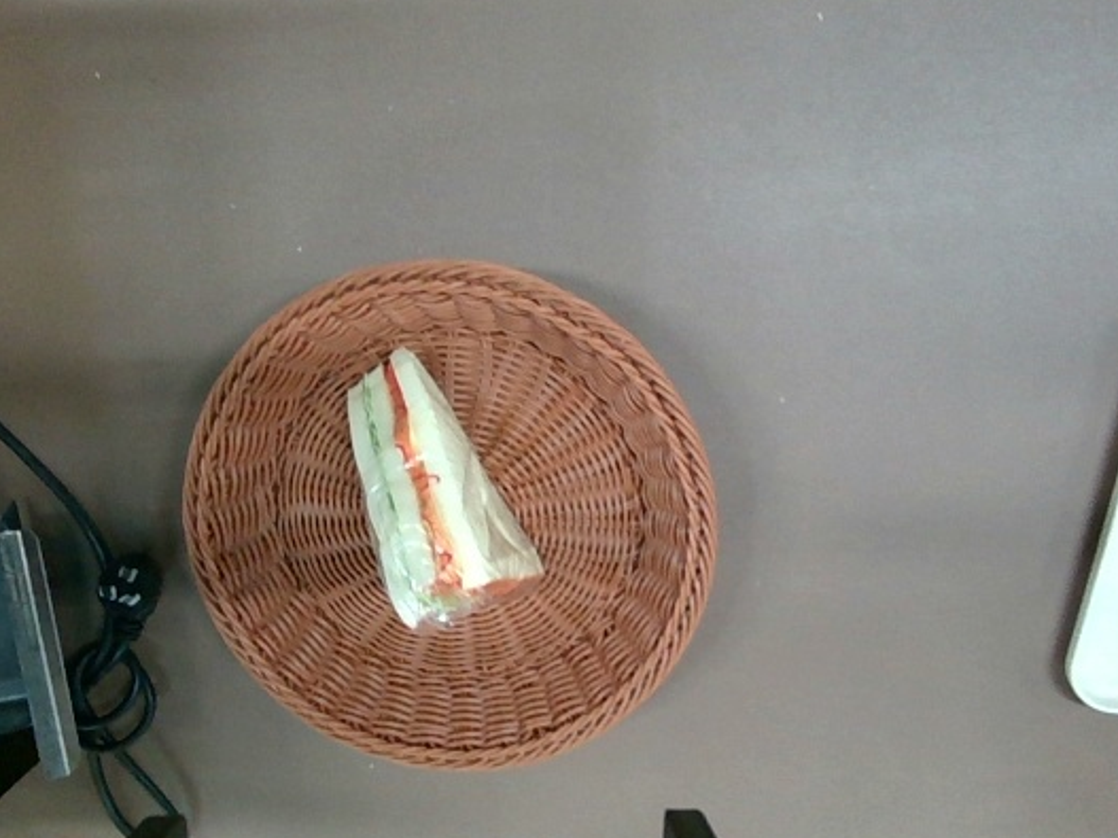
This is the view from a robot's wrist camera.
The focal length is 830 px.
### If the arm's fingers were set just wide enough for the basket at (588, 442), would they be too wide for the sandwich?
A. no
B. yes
B. yes

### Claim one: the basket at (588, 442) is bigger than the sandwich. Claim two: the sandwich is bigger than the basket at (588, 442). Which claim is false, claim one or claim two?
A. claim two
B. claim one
A. claim two

